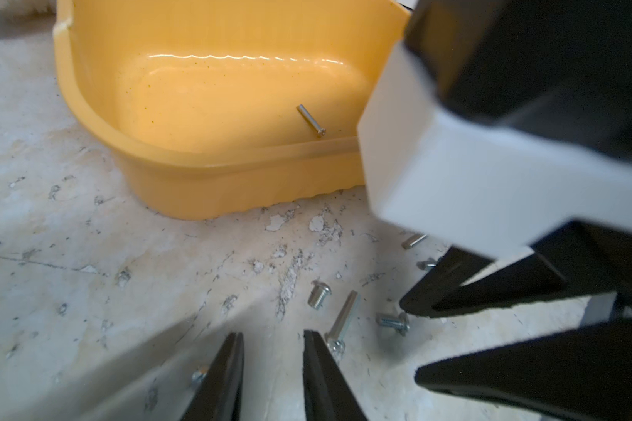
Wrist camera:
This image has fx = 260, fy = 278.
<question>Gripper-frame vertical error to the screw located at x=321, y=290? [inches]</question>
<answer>The up/down offset of the screw located at x=321, y=290 from the tool axis, in gripper coordinates, is 0.9 in down.</answer>
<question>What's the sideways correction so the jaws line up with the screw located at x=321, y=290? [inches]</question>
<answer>Measured left/right from the fingertips, the screw located at x=321, y=290 sits 1.0 in right.</answer>
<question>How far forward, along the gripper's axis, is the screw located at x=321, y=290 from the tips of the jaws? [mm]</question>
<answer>For the fingertips to be even with the screw located at x=321, y=290, the arm must advance 46 mm.</answer>
